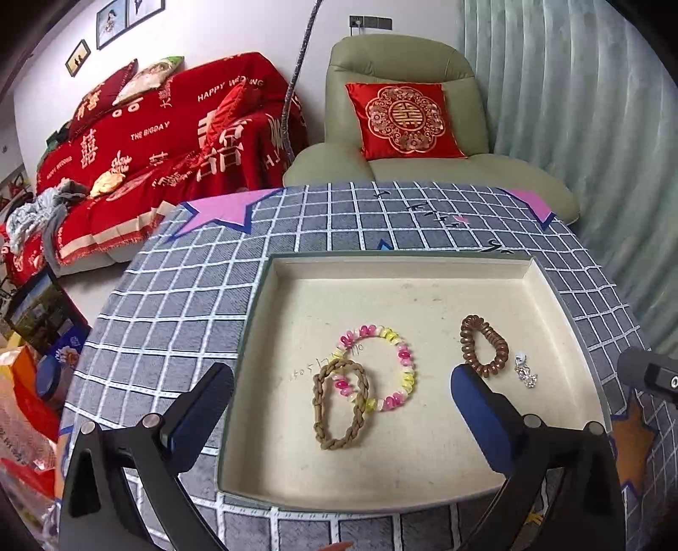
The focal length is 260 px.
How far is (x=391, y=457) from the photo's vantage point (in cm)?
14.7

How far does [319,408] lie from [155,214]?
1.006m

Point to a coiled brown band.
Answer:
[483,346]

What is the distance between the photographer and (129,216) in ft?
2.584

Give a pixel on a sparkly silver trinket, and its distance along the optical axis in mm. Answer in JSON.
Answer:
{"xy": [526, 373], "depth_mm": 179}

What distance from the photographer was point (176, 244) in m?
0.333

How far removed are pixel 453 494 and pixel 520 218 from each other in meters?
0.431

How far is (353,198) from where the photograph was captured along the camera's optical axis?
1.301 feet

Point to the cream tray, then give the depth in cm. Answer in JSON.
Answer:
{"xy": [381, 271], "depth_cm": 25.8}

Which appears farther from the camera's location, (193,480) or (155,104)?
(155,104)

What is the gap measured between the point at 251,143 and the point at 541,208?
0.794 meters

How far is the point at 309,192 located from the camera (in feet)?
1.373

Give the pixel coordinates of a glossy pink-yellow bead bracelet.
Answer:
(381, 368)

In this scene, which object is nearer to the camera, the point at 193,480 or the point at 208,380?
the point at 208,380

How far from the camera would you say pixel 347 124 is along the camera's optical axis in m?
0.919

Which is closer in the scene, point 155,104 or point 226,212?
point 226,212

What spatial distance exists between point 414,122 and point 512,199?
604 mm

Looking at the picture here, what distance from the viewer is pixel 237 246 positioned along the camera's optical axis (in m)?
0.319

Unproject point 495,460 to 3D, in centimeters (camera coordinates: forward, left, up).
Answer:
(6.0, -4.9, -5.5)

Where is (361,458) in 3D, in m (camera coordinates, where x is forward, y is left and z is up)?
(0.148, -0.013, -0.112)

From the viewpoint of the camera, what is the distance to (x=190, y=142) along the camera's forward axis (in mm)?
1079
